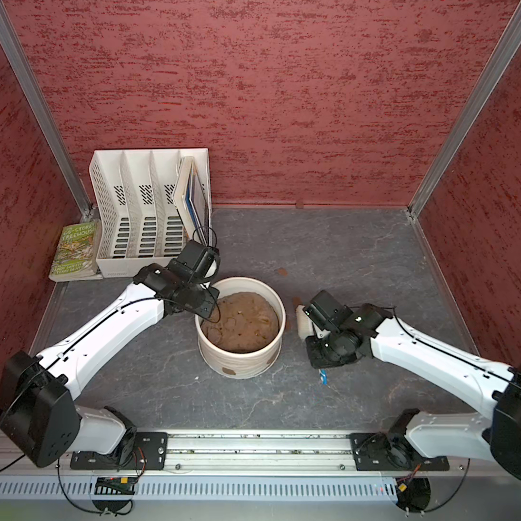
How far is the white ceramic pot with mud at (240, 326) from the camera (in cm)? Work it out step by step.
Edges: (240, 275), (240, 378)
True size ≈ 23.9 cm
Size in the image = 378 - 275 = 103 px
Focal length ≈ 340 px
Depth = focal length · true size / size in the image = 340 · 23.9 / 103 = 78.9 cm
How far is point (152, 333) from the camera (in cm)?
93.6
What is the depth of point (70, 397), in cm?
41.4
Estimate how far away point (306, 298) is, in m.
1.018
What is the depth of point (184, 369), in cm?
87.4
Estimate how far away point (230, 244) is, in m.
1.134
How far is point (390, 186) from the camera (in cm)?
120.8
